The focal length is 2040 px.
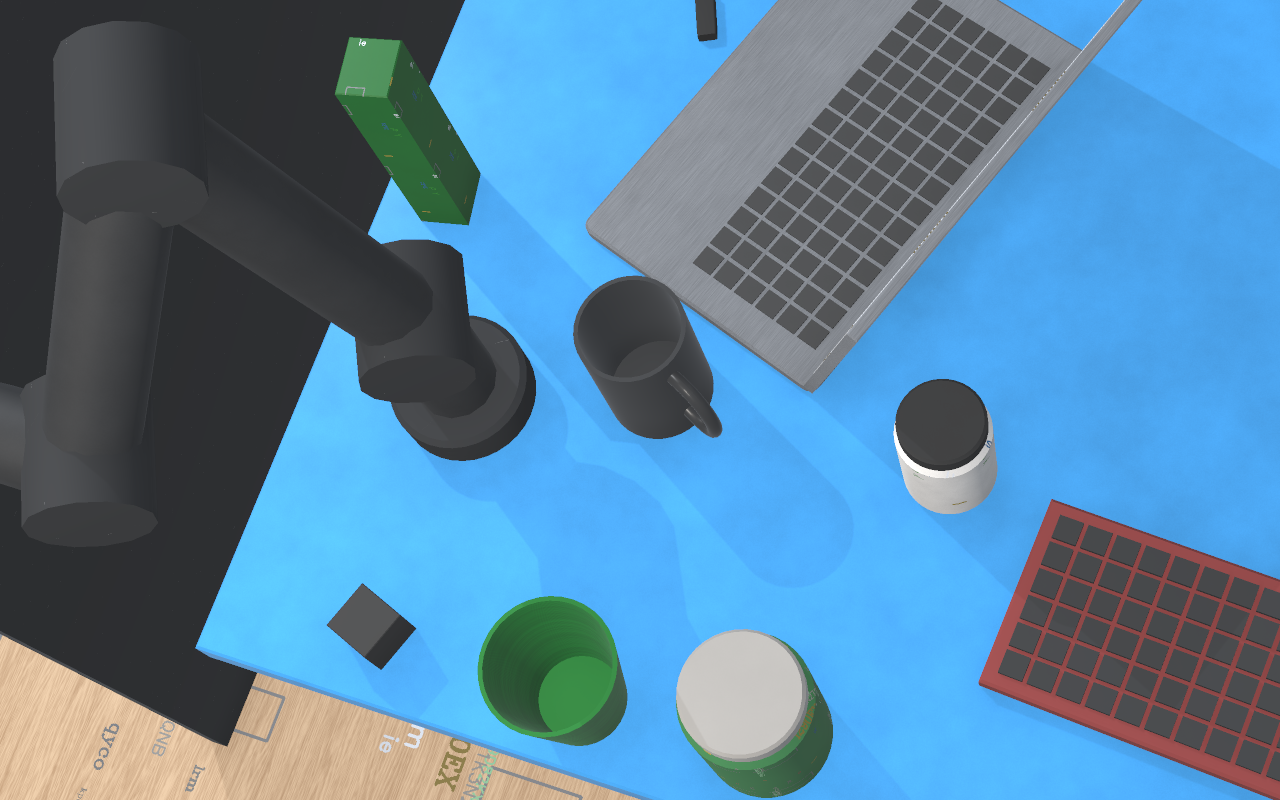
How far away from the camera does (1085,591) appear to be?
4.244ft

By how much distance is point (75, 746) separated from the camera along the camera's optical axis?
7.474 ft

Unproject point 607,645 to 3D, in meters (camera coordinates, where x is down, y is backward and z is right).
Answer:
(0.156, -1.295, -0.021)

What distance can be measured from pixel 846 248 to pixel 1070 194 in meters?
0.159

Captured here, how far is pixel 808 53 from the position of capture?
4.841 feet

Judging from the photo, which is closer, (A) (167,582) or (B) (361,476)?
(B) (361,476)

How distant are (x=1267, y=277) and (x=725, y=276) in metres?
0.364

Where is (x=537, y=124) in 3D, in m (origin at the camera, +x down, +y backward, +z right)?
(-0.204, -1.513, -0.076)

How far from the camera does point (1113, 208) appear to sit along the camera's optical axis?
4.592ft

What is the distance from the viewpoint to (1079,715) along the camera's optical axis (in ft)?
4.167

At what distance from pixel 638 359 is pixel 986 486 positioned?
0.861ft

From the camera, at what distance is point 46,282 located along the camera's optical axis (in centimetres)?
170.4

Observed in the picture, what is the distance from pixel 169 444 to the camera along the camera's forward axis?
1.960 m

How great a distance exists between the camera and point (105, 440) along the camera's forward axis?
1.146 metres

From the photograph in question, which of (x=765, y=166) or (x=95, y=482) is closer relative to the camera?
(x=95, y=482)

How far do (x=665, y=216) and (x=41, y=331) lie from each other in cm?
58.8
